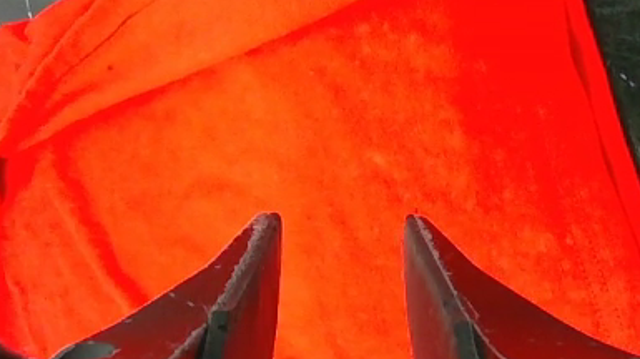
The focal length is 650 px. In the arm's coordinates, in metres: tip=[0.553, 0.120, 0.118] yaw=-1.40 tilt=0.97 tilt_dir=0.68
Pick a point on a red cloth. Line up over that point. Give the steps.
Red cloth: pixel (349, 45)
Spot straight below the gripper: (510, 183)
Error right in the image ≈ -0.066 m
Error up in the image ≈ 0.052 m
Image right, in the arm's axes = (cos(yaw), sin(yaw)) = (cos(-1.40), sin(-1.40)) = (0.170, -0.985)
Image up, in the arm's axes = (-sin(yaw), cos(yaw)) = (0.985, 0.170)
Move = error right · image right + error up · image up = -0.066 · (0.170, -0.985) + 0.052 · (0.985, 0.170) = (0.040, 0.074) m
Goal = tip + move = (0.553, 0.120) + (0.040, 0.074) = (0.593, 0.194) m
Length of the move = √(0.040² + 0.074²) = 0.084 m
Already lined up (within 0.02 m)? 0.084 ≥ 0.02, so no
